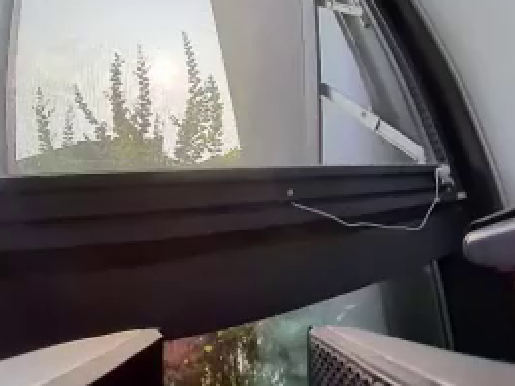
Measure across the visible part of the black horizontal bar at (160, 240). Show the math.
True span ≈ 12.3 cm
Opposite edges: (157, 174), (165, 332)
Span in pixels = √((165 − 157)² + (332 − 174)²) = 158 px
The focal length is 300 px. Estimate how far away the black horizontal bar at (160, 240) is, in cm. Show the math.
Distance from the camera = focal length × true span / span in pixels = 300 × 12.3 / 158 = 23.4 cm
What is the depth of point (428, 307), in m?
0.487
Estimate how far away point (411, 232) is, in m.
0.346
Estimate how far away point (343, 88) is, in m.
0.659
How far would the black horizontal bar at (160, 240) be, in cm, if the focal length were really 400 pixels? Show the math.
Distance from the camera = focal length × true span / span in pixels = 400 × 12.3 / 158 = 31.1 cm
